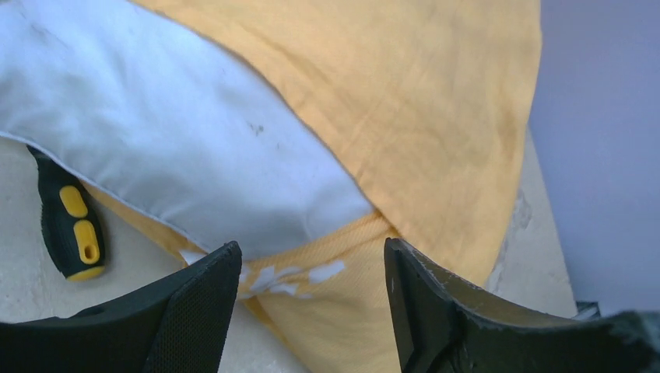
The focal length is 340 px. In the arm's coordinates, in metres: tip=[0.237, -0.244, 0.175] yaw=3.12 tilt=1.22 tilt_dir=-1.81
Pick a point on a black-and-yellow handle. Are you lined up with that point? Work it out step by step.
Black-and-yellow handle: pixel (71, 225)
Going straight down, the gripper lands at: (278, 255)
Error right in the picture ≈ -0.108 m
Error up in the picture ≈ 0.020 m
Picture right, in the arm's axes = (cos(yaw), sin(yaw)) = (cos(3.12), sin(3.12)) = (-1.000, 0.022)
Picture up, in the arm's axes = (-sin(yaw), cos(yaw)) = (-0.022, -1.000)
Move = error right · picture right + error up · picture up = -0.108 · (-1.000, 0.022) + 0.020 · (-0.022, -1.000) = (0.108, -0.022) m
New position = tip + move = (0.237, -0.244) + (0.108, -0.022) = (0.345, -0.266) m
Distance to move = √(0.108² + (-0.022)²) = 0.110 m
Lined up (within 0.02 m)? 0.110 ≥ 0.02, so no
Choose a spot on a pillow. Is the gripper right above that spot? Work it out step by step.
Pillow: pixel (156, 132)
Going straight down, the gripper lands at: (278, 255)
Error right in the picture ≈ -0.070 m
Error up in the picture ≈ 0.048 m
Picture right, in the arm's axes = (cos(yaw), sin(yaw)) = (cos(3.12), sin(3.12)) = (-1.000, 0.022)
Picture up, in the arm's axes = (-sin(yaw), cos(yaw)) = (-0.022, -1.000)
Move = error right · picture right + error up · picture up = -0.070 · (-1.000, 0.022) + 0.048 · (-0.022, -1.000) = (0.069, -0.050) m
New position = tip + move = (0.237, -0.244) + (0.069, -0.050) = (0.306, -0.294) m
Distance to move = √(0.069² + (-0.050)²) = 0.085 m
Lined up (within 0.02 m)? 0.085 ≥ 0.02, so no
